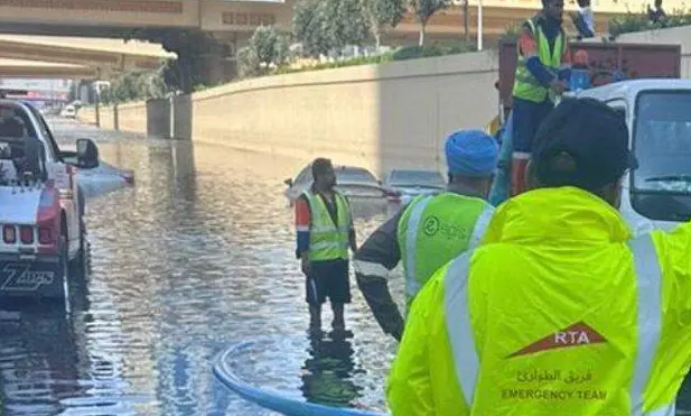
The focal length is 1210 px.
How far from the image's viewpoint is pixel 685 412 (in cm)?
821

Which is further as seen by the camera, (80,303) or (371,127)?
(371,127)

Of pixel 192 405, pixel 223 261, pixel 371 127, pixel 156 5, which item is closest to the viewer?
pixel 192 405

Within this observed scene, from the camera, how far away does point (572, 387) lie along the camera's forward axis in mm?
2360

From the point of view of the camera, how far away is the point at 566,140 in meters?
2.46

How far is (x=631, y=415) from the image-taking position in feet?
7.88

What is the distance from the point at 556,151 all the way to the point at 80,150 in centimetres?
1095

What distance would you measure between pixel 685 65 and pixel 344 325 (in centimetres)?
1310

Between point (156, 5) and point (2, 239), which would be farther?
point (156, 5)

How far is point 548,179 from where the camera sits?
246 cm

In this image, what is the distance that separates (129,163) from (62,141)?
36.0 feet

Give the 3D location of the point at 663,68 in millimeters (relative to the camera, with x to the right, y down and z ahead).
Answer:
(3166, -1381, 12254)

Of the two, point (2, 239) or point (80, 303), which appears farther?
point (80, 303)

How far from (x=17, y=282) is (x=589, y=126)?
9249mm

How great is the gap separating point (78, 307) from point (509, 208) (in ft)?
35.6

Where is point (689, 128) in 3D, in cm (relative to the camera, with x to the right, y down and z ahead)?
(259, -60, 926)

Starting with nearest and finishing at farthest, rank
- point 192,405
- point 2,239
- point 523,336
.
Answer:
1. point 523,336
2. point 192,405
3. point 2,239

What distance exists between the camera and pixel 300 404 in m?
8.05

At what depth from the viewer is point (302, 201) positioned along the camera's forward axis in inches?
407

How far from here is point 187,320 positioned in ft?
39.1

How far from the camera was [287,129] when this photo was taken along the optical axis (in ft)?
192

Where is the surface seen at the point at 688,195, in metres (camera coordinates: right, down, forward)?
(2.47, -0.09, 8.86)

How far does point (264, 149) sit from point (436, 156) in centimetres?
2835
